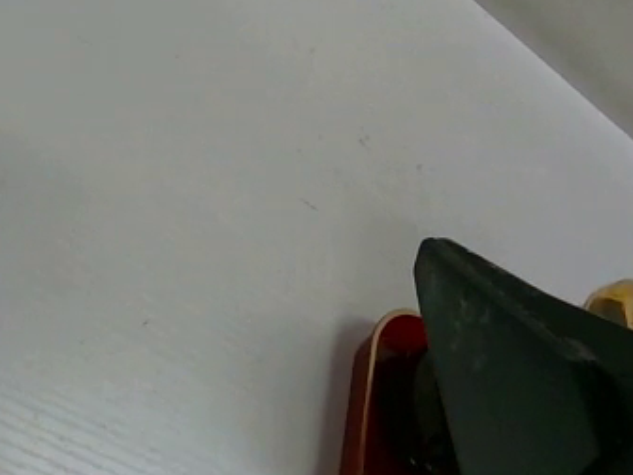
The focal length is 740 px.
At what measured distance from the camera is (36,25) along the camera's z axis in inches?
11.64

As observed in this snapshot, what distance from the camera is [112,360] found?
26.7 centimetres

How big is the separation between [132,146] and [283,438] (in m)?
0.136

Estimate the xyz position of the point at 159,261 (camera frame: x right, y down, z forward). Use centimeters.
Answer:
(-6.4, 0.9, 29.6)

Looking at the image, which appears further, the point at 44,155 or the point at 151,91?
the point at 151,91

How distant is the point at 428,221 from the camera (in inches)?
16.70

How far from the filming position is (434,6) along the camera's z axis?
1.723ft

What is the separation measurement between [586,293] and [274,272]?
0.261 meters

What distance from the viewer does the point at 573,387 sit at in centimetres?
8.9

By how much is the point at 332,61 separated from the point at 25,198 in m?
0.215

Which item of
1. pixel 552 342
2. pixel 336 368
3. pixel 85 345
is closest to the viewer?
pixel 552 342

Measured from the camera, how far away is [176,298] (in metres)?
0.295

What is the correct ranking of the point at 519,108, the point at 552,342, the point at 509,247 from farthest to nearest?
the point at 519,108 > the point at 509,247 > the point at 552,342

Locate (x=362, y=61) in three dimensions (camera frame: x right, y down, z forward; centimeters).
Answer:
(2.7, -10.6, 44.2)

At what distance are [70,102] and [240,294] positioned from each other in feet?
0.356

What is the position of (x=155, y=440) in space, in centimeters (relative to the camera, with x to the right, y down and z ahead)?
(-5.9, 7.3, 26.8)

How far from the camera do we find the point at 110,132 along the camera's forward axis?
0.302 metres

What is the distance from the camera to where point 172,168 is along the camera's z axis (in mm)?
316

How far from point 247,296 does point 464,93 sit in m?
0.258

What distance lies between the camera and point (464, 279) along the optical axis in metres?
0.126

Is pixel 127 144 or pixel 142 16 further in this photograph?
pixel 142 16

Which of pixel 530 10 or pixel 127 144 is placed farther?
pixel 530 10

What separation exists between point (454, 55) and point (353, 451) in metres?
0.307
